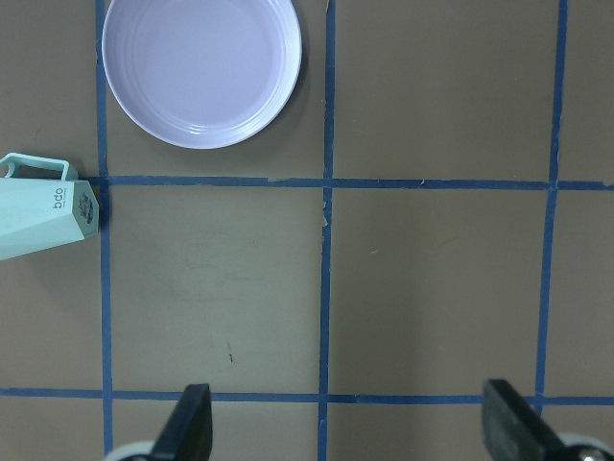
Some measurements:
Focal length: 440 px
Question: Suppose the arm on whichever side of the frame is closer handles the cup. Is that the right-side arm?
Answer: No.

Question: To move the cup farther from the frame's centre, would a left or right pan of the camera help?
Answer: Right.

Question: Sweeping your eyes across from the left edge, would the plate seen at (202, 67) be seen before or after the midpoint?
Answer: Before.

